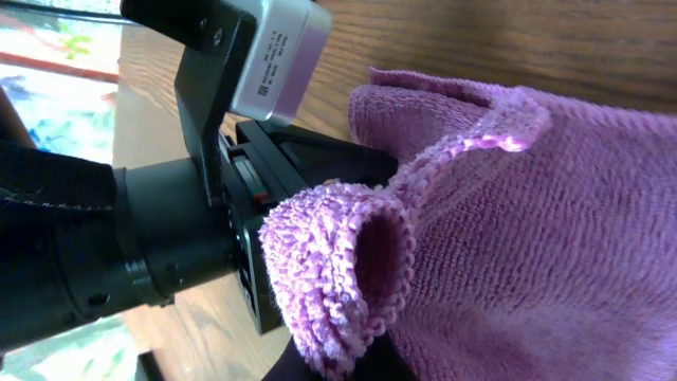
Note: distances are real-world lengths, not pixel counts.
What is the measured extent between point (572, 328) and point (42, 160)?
18.8cm

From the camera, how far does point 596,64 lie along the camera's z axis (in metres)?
0.137

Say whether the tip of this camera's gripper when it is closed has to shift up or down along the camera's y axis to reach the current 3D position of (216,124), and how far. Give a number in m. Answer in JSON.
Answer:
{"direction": "up", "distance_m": 0.056}

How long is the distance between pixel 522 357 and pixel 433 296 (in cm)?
4.0

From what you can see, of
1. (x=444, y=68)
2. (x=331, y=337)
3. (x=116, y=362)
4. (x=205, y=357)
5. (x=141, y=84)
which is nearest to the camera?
(x=331, y=337)

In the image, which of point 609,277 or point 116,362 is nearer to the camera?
point 609,277

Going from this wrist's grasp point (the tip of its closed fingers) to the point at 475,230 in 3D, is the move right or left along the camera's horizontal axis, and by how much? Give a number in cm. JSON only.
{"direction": "right", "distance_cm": 5.7}

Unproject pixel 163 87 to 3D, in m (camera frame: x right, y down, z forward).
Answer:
(-0.252, -0.149, 0.499)

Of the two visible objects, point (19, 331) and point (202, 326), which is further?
point (202, 326)

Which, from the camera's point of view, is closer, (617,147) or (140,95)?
(617,147)

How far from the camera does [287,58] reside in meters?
0.106

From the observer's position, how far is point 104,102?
91.5 cm

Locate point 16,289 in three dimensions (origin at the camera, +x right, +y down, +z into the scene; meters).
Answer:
(-0.101, 0.032, 0.108)

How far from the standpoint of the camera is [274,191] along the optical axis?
12.6 centimetres

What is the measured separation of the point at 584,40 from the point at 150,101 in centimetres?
57.3

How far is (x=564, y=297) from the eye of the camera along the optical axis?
0.430ft

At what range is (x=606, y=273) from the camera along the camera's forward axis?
12.4 centimetres

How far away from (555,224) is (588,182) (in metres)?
0.019

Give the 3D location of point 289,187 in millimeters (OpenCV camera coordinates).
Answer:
(-17, 0, 127)

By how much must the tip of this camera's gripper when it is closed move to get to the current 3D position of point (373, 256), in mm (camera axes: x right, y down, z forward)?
(9, -19, -13)

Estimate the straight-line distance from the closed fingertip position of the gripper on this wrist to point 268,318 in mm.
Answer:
52

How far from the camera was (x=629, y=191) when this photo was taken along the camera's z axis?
11.9 centimetres

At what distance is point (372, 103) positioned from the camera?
192mm

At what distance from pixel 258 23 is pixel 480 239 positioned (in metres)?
0.113

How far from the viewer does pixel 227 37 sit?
0.326 ft

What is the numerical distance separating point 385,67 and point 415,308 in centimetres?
14.4

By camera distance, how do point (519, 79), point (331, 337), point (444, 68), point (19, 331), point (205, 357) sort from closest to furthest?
point (331, 337), point (19, 331), point (519, 79), point (444, 68), point (205, 357)
